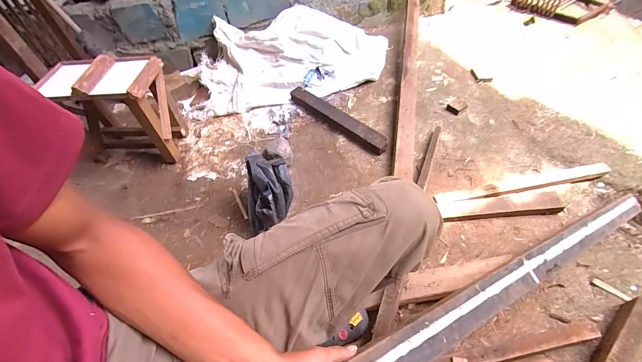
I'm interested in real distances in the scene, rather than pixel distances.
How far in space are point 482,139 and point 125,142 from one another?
52.04 inches

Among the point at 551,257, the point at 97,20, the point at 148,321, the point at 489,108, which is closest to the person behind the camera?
the point at 148,321

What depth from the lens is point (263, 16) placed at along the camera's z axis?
1522mm

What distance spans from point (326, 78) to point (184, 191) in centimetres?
72.7

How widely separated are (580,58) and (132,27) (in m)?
2.039

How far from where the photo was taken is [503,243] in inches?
31.04

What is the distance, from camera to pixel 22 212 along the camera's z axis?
23.3 cm

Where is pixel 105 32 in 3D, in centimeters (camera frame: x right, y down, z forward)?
(-102.7, -70.7, 142.5)

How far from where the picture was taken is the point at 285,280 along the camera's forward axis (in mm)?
361

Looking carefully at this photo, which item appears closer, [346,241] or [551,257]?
[346,241]

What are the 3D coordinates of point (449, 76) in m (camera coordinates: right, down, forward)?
(0.550, -0.450, 1.282)

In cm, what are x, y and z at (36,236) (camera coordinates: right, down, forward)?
(-25.3, 4.9, 26.5)

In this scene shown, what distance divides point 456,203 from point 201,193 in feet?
2.654

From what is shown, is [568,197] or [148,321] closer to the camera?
[148,321]

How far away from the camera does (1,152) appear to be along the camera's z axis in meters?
0.211

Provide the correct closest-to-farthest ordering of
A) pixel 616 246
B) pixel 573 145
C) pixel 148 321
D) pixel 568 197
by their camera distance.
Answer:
1. pixel 148 321
2. pixel 616 246
3. pixel 568 197
4. pixel 573 145

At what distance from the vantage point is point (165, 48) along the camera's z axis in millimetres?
1452

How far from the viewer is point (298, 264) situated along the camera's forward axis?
36.4cm

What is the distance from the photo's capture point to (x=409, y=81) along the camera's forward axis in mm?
1166

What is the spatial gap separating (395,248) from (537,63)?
4.988 ft

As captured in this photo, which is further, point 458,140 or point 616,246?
point 458,140

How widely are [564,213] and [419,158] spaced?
1.370ft

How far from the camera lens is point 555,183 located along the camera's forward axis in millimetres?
894
